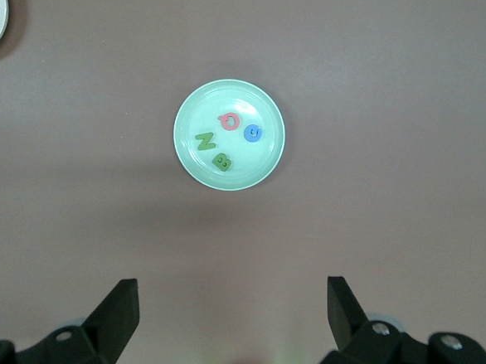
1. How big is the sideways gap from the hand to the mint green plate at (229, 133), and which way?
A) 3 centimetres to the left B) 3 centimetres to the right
A)
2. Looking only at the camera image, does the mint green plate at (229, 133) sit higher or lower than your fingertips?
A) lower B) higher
B)
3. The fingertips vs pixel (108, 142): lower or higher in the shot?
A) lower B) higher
A)
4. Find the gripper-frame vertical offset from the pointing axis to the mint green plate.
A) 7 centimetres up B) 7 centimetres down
A)
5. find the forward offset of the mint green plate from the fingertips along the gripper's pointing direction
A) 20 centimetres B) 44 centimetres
B)
